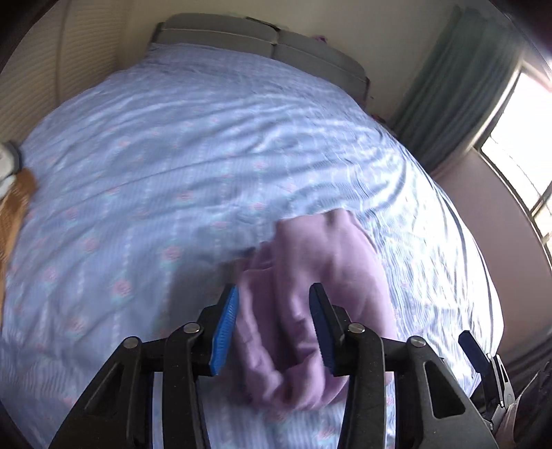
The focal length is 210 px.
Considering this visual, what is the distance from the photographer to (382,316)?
170 millimetres

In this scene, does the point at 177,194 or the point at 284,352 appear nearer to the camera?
the point at 284,352

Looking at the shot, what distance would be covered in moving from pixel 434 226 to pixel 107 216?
29.24 inches

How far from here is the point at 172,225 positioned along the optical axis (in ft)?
0.739

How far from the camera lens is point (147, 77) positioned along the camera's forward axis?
0.543 meters

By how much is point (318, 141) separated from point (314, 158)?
116 millimetres

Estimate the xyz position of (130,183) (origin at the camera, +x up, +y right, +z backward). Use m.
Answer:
(0.070, -0.193, -0.234)

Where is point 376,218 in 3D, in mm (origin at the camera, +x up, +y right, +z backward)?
(32, 200, -376)

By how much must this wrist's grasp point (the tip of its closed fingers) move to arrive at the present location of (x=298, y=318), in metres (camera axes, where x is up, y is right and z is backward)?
(-0.032, 0.020, -0.030)

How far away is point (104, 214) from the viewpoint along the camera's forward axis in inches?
7.71

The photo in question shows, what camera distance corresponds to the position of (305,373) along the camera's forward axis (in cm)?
13.2

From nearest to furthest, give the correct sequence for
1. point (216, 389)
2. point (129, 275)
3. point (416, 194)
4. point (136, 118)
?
point (216, 389)
point (129, 275)
point (136, 118)
point (416, 194)

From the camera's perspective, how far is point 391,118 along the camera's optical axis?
1914 mm

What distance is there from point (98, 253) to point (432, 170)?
2.130 metres

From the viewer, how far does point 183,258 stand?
8.32 inches

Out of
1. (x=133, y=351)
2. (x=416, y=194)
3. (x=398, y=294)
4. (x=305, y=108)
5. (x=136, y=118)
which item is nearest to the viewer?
(x=133, y=351)

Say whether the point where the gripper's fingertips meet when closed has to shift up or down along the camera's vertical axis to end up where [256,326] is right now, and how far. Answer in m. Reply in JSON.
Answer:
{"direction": "down", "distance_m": 0.041}

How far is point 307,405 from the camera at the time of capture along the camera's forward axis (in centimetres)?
12.3

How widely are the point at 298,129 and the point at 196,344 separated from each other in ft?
1.789

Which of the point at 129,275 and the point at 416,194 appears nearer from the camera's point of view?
the point at 129,275

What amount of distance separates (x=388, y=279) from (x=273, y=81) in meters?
1.039

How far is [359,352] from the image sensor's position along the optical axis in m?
0.060

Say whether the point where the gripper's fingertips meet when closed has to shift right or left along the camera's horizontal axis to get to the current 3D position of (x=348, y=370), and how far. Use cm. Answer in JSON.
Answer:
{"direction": "right", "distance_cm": 2.7}

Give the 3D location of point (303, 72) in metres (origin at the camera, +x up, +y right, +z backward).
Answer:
(1.145, 0.212, -1.162)

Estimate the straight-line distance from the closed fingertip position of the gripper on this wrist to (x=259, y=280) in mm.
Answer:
52

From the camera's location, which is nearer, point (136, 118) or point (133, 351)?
point (133, 351)

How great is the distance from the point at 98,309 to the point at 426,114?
8.037 ft
